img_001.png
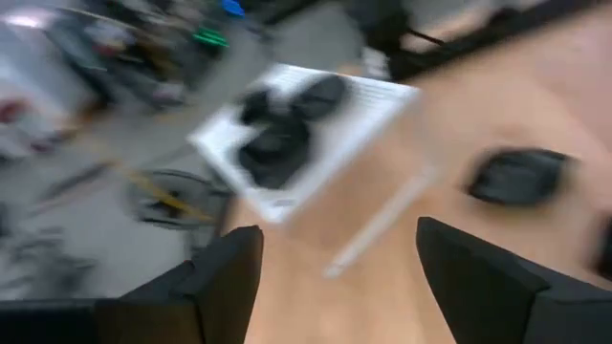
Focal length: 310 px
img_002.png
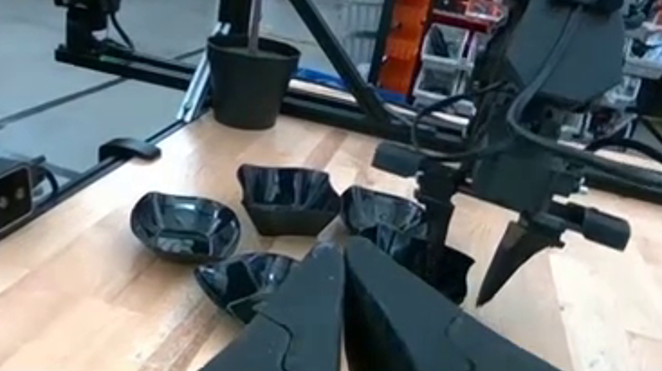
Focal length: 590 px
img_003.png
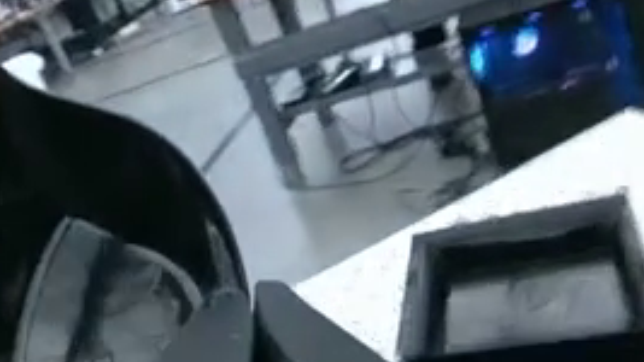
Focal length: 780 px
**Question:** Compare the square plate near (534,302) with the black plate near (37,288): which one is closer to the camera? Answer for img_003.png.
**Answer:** The black plate

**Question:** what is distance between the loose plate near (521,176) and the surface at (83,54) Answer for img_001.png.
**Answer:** 475.0 cm

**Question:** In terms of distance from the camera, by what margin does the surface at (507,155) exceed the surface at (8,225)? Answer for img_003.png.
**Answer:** 236.1 cm

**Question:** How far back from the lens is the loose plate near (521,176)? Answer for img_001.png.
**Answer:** 33.7 cm

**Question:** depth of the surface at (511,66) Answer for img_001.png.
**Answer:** 49.7 cm

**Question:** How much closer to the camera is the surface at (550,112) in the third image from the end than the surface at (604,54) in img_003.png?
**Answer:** 194.1 cm

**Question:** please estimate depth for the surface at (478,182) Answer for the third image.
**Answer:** 255.0 cm

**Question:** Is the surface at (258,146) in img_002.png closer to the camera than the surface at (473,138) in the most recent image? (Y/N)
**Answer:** Y

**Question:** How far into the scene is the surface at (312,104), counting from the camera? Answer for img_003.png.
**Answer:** 299.2 cm

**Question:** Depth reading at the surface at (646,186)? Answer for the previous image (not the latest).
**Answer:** 74.9 cm

